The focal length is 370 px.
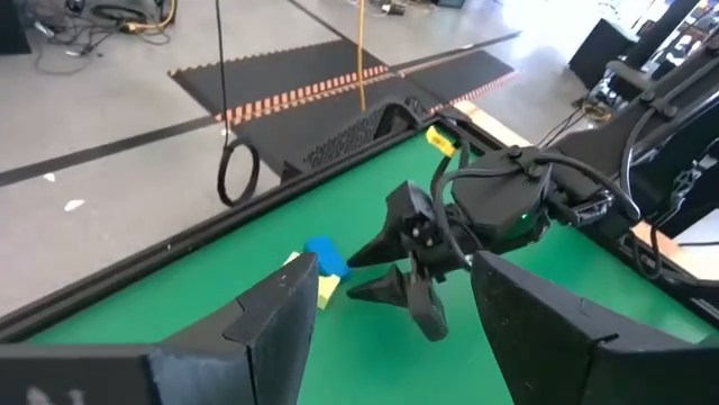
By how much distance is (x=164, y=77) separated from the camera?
78.25 inches

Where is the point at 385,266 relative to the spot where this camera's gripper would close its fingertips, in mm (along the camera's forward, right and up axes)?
(360, 20, -58)

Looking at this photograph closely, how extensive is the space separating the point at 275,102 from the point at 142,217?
1027 millimetres

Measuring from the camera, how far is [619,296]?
0.554 meters

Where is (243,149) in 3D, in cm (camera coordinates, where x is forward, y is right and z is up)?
(170.2, -55.8, 26.7)

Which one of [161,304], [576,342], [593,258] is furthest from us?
[593,258]

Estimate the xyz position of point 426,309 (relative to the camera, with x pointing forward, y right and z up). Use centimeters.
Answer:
(31.9, 5.6, -9.1)

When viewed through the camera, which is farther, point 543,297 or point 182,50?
point 182,50

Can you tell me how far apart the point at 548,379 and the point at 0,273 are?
156.1 centimetres

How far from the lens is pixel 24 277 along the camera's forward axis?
112.2 cm

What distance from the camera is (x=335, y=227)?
1.605ft

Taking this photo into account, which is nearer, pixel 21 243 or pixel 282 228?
pixel 282 228

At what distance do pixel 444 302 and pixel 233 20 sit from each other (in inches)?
111.43

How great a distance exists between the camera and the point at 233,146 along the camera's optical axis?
53.41 inches

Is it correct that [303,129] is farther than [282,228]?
Yes

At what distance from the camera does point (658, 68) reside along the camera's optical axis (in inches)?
36.45

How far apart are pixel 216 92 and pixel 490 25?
12.195ft

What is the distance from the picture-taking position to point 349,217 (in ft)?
1.671

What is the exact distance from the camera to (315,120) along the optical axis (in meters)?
2.086

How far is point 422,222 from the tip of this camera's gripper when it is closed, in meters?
0.233

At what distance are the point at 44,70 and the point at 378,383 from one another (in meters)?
2.258

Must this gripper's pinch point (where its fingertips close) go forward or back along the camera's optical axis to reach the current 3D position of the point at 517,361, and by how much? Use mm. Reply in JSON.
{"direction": "back", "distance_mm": 29}

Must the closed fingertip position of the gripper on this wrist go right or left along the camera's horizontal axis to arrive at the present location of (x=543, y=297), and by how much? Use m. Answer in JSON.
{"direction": "right", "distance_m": 0.026}

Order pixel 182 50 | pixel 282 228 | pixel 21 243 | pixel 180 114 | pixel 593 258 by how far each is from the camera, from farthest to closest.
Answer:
pixel 182 50 → pixel 180 114 → pixel 21 243 → pixel 593 258 → pixel 282 228

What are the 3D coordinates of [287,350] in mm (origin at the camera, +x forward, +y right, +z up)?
(75, -16, -30)

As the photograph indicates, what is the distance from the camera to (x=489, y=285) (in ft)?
0.303
